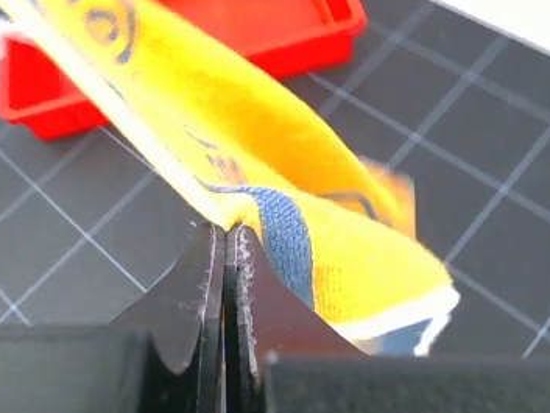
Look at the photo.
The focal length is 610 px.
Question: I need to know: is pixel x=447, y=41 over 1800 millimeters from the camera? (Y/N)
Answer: N

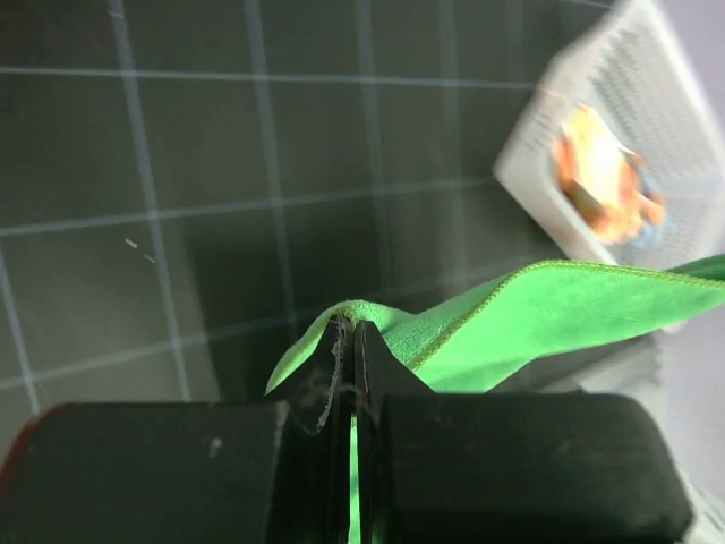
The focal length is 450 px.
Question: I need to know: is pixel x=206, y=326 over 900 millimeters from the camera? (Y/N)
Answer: N

